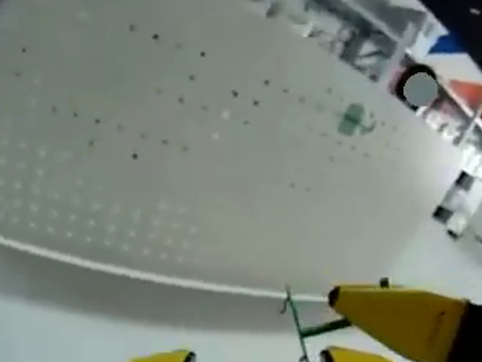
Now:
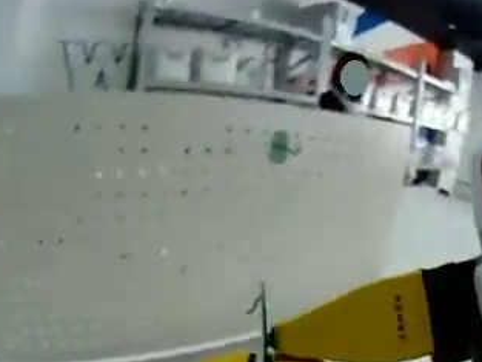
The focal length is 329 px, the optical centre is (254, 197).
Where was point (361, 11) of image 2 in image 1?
[444, 33]
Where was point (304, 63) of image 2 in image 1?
[373, 57]
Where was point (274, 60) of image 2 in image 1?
[346, 43]
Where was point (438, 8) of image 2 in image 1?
out of view
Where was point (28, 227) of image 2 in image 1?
[68, 95]
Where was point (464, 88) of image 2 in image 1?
out of view
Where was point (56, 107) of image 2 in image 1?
out of view
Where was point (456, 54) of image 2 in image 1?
out of view
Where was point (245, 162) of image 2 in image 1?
[314, 118]
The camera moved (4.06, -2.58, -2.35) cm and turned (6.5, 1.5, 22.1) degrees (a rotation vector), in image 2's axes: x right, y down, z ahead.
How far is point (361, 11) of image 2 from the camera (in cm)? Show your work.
In image 1: (444, 33)
Lens distortion: too large to triangulate
Estimated depth ≈ 333.2 cm
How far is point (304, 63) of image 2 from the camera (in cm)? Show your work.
In image 1: (373, 57)
Lens distortion: too large to triangulate
Estimated depth ≈ 317.7 cm
